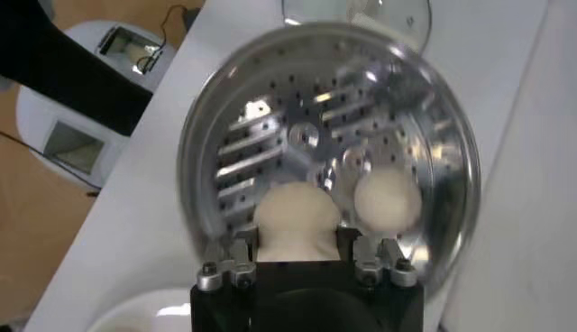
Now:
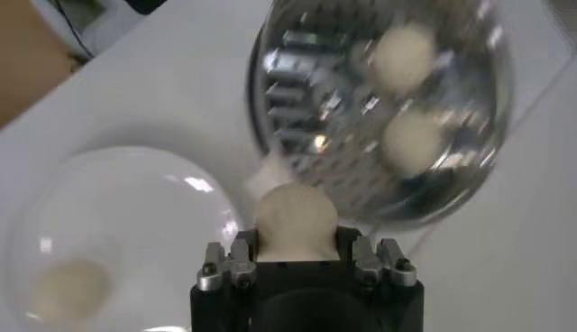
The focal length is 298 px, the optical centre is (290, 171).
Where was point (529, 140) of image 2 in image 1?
[537, 115]
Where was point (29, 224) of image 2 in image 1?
out of view
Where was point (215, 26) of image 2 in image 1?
[171, 153]
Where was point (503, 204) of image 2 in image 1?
[538, 196]
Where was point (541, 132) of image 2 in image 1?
[547, 100]
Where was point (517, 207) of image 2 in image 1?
[556, 193]
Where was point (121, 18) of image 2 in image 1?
[117, 146]
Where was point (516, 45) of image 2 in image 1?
[476, 28]
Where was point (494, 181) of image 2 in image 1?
[515, 176]
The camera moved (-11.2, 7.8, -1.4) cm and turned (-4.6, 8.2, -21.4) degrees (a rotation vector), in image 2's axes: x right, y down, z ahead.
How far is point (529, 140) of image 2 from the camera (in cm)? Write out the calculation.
In image 1: (537, 115)
Lens distortion: small
Without the rotation = (537, 115) rotated by (4.6, -8.2, 21.4) degrees = (481, 176)
Disparity in x = 481 - 529 = -48 px
Pixels from centre = 481 - 290 = 191 px
Depth = (focal length * move right - pixels from centre * move ahead) / disparity = (298 * (-11.2) - 191 * (-1.4)) / (-48) = (-3337.6 - (-267.4)) / (-48) = -3070.2 / (-48) = 64.0 cm
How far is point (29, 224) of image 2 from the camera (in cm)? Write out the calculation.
In image 1: out of view, so can't triangulate
Depth by eye ≈ 39.1 cm
